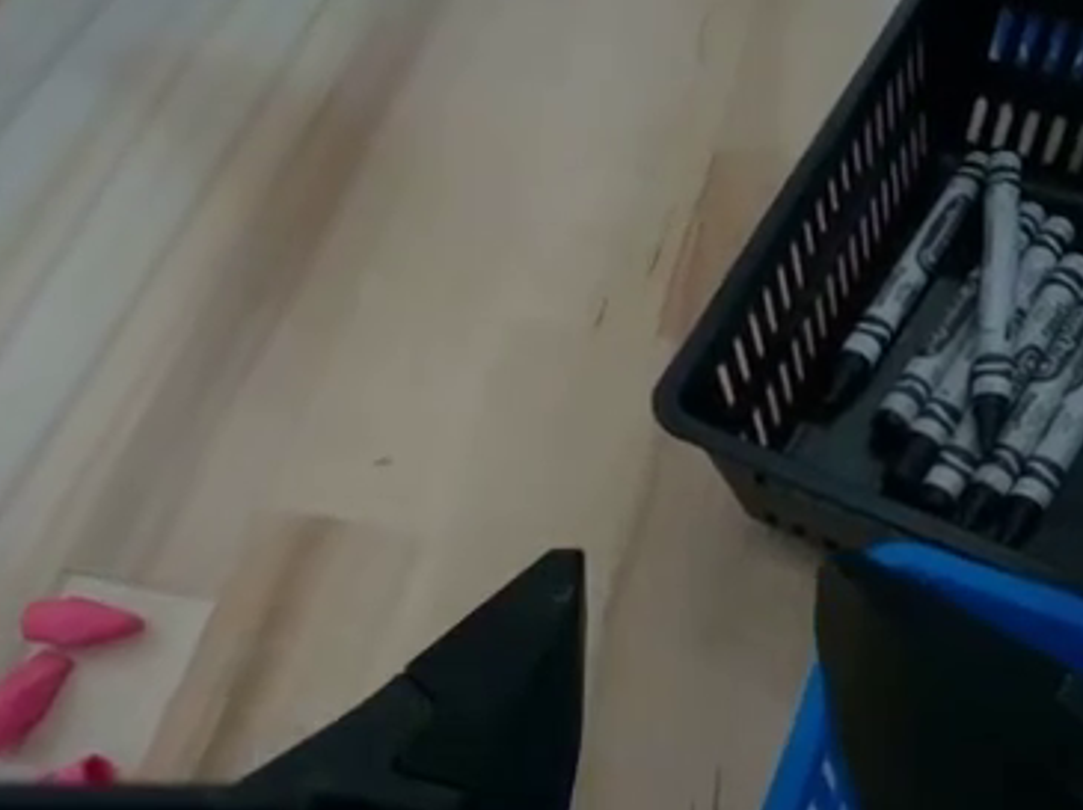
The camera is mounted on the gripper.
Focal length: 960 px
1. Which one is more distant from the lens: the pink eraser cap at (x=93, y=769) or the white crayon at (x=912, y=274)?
The white crayon is farther.
